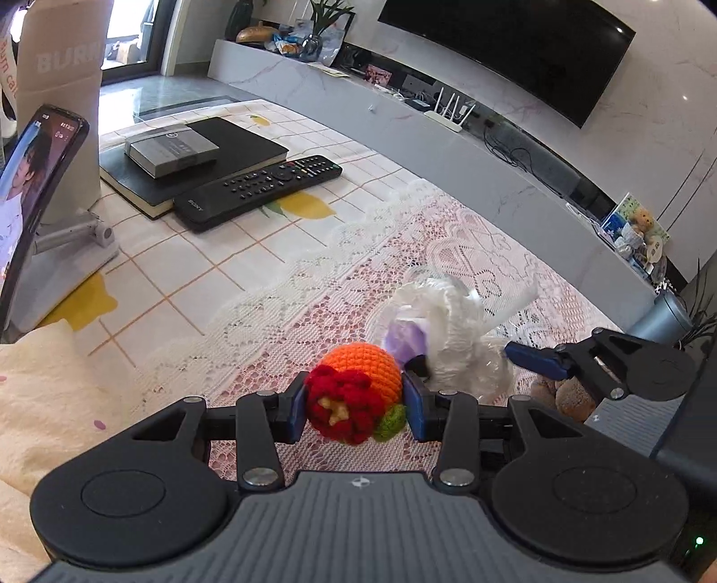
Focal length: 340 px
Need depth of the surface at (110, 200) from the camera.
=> I'd estimate 245 millimeters.
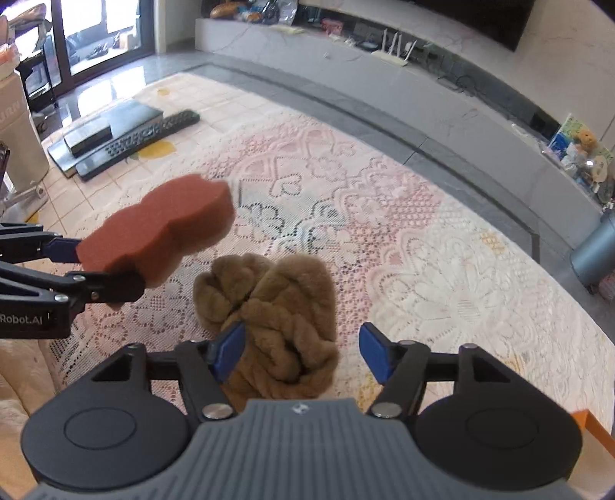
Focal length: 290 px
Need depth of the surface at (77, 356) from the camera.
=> I'd estimate 188 millimeters.
